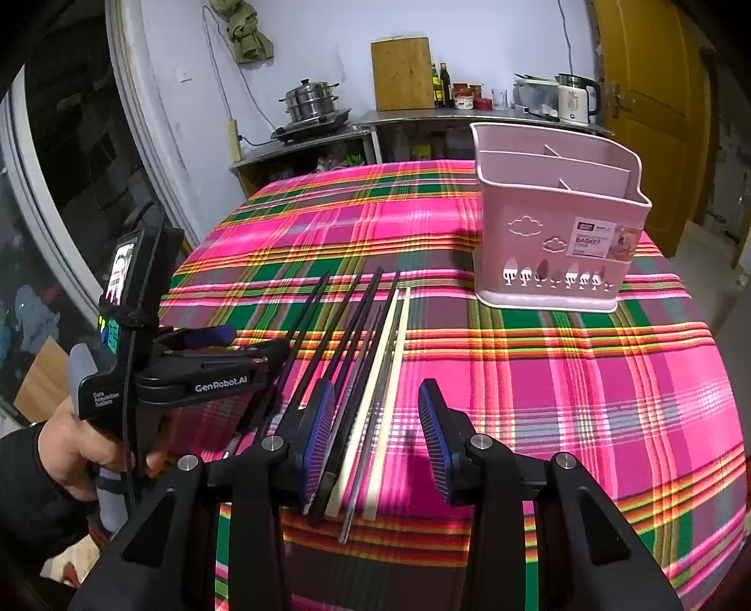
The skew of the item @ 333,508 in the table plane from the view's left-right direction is 62°.
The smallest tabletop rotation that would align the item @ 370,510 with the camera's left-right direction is 73°.
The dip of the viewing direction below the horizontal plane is 43°.
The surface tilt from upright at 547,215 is 3°.
